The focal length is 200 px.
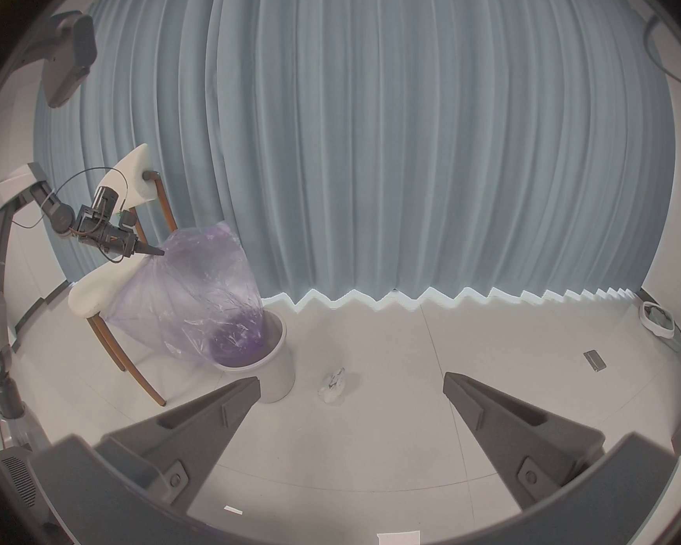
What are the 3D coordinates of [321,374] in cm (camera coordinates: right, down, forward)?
(-6.6, 34.1, 63.7)

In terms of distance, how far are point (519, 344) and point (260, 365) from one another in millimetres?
907

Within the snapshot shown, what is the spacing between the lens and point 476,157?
0.562 meters

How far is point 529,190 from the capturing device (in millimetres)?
570

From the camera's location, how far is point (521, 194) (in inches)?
22.87

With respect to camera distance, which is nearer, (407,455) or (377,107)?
(407,455)

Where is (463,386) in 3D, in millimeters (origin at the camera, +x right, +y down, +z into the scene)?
(48, 45, 64)

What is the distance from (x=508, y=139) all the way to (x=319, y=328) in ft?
3.408

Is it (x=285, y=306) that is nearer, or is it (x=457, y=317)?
(x=457, y=317)

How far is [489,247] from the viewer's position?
2.436ft

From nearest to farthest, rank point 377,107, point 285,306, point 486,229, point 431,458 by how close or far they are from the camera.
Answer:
1. point 431,458
2. point 377,107
3. point 486,229
4. point 285,306

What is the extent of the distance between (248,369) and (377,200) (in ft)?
2.168

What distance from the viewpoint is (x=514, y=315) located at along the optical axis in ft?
2.351

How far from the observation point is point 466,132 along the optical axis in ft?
1.794

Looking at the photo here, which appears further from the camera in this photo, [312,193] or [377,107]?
[312,193]

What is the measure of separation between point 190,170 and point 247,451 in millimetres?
1002

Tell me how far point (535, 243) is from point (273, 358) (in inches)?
43.87

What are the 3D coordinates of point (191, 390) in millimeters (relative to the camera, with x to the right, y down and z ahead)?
(-549, 419, 575)

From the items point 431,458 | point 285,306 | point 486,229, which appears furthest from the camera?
point 285,306

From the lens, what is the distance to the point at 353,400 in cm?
54.2

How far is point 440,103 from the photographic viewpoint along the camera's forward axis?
48.3cm

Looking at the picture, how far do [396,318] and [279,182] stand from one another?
0.700m

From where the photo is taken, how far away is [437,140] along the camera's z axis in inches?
21.34
